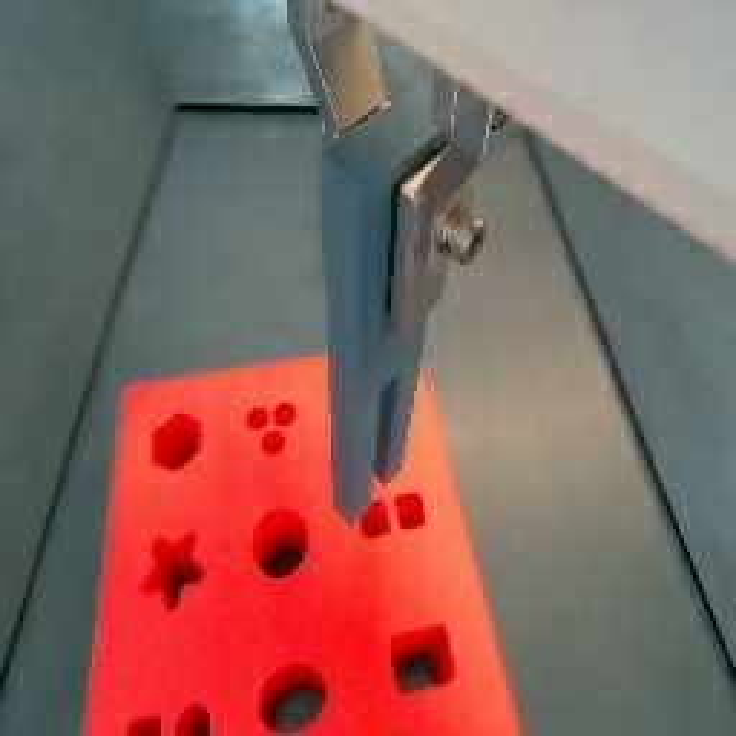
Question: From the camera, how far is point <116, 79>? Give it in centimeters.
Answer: About 53.3 cm

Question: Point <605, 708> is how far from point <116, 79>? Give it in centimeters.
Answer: About 67.0 cm

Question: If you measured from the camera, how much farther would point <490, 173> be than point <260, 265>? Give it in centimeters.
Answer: About 10.7 cm

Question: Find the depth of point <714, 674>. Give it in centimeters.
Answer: About 31.2 cm

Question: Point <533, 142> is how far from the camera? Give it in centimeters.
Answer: About 63.0 cm

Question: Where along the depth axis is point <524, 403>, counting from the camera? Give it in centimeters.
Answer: About 41.6 cm

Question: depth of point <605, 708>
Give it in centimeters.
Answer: About 29.8 cm

